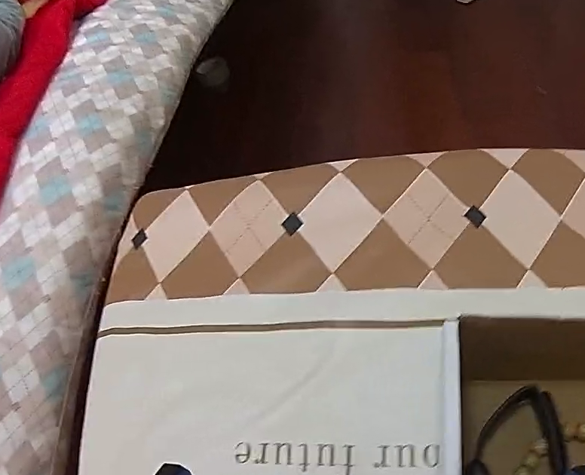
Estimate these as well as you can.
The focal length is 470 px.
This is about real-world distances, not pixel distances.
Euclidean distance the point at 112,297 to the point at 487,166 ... 281mm
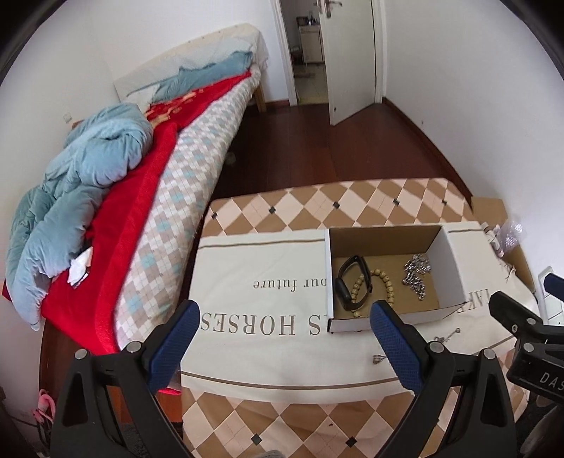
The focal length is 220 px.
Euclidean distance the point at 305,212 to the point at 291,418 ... 333mm
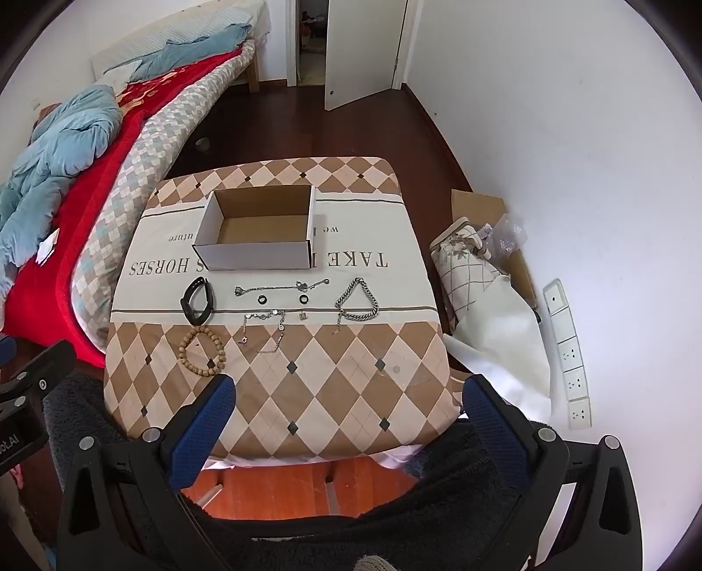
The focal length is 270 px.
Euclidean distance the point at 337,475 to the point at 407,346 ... 521mm
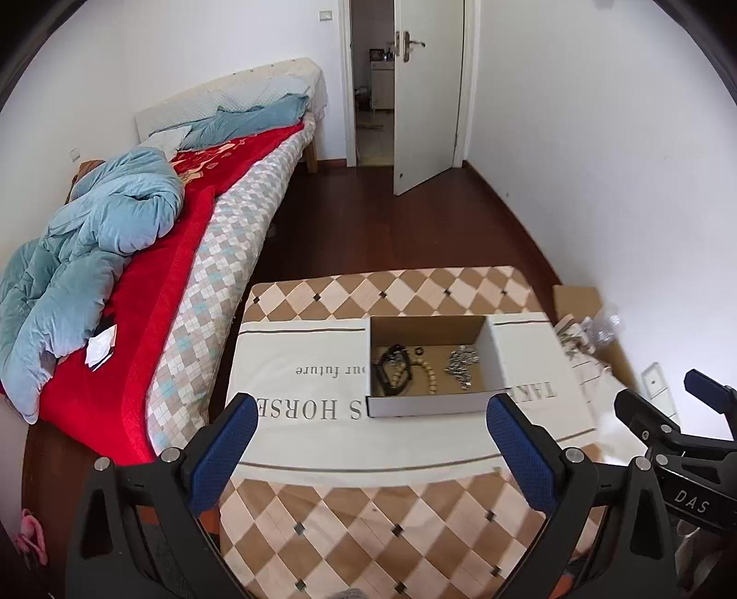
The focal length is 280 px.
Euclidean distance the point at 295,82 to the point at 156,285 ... 1722mm
